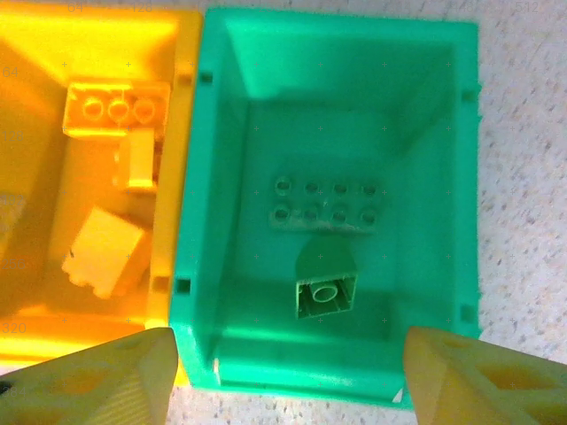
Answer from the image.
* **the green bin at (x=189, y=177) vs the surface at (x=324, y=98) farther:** The surface at (x=324, y=98)
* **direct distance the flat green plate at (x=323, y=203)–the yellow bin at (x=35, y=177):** 17.3 cm
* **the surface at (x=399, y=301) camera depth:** 19.1 cm
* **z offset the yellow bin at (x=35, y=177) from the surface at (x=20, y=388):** 14.4 cm
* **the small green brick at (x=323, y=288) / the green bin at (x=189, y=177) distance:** 10.0 cm
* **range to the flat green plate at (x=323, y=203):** 20.6 cm
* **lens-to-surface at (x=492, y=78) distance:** 22.4 cm
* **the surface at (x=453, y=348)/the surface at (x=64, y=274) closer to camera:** The surface at (x=453, y=348)
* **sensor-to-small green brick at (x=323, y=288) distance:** 19.8 cm
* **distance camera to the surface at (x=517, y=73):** 22.4 cm
